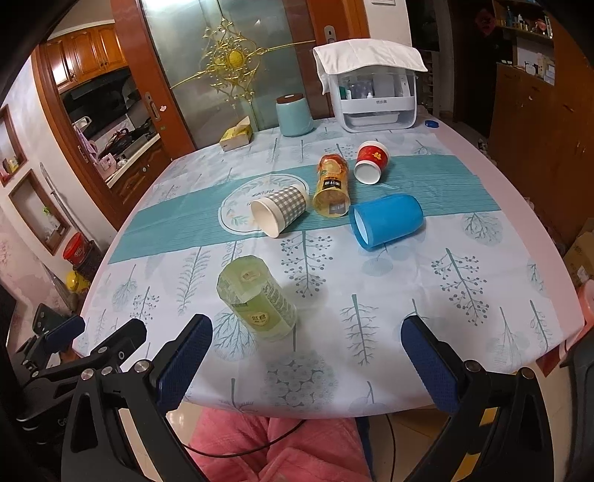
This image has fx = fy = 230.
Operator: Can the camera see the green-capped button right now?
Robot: no
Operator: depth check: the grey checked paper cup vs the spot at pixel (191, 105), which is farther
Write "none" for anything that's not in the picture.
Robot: spot at pixel (191, 105)
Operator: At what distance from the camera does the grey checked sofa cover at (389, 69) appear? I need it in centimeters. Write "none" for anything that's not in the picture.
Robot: none
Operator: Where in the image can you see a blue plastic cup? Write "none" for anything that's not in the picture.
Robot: (386, 221)
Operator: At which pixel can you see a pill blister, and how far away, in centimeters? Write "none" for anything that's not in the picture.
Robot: none
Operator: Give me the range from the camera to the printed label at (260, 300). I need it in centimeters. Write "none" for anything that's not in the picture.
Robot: 24.4
